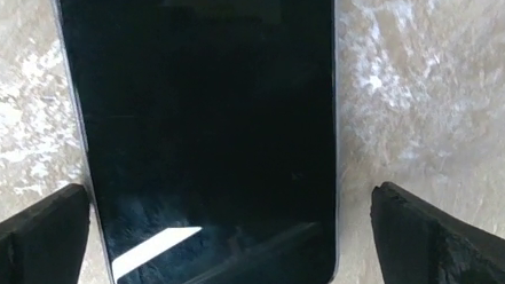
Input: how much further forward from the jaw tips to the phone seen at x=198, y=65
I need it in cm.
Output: 1.8 centimeters
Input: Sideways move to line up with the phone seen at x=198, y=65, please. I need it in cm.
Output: left: 0.8 centimeters
